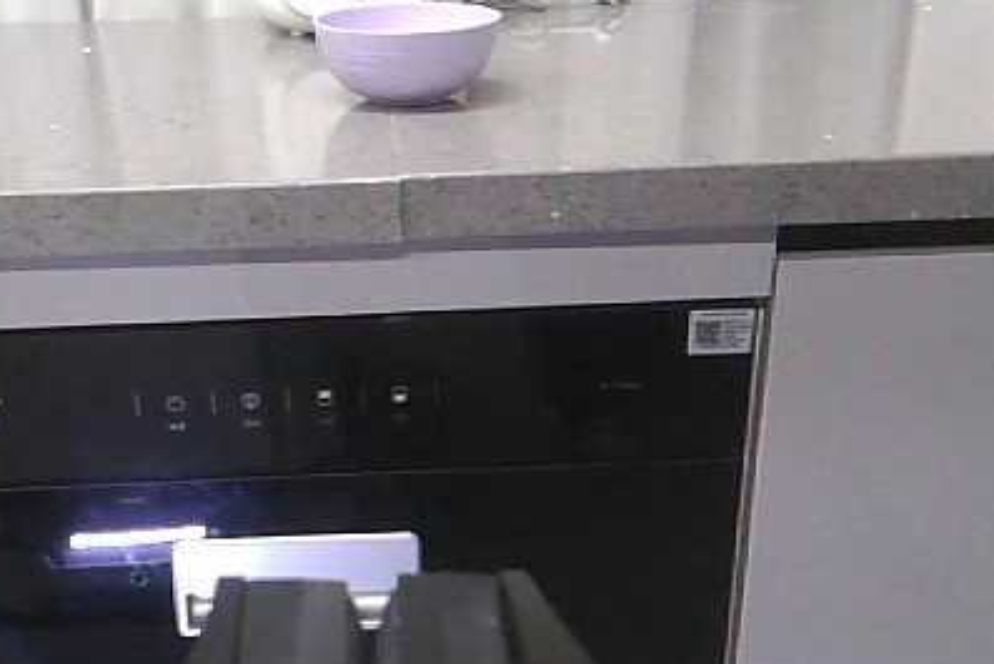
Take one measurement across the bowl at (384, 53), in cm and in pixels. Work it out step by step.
Actual size ≈ 11.4 cm
Edges: (324, 53), (489, 53)
Size in the image = 489 - 324 = 165 px
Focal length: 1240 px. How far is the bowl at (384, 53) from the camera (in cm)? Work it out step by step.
Depth = focal length × actual size / size in the image = 1240 × 11.4 / 165 = 85.7 cm
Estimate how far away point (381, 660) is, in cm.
10.1
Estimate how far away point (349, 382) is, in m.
0.779
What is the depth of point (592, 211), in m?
0.729
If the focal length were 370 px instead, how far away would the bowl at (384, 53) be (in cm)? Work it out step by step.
Depth = focal length × actual size / size in the image = 370 × 11.4 / 165 = 25.6 cm
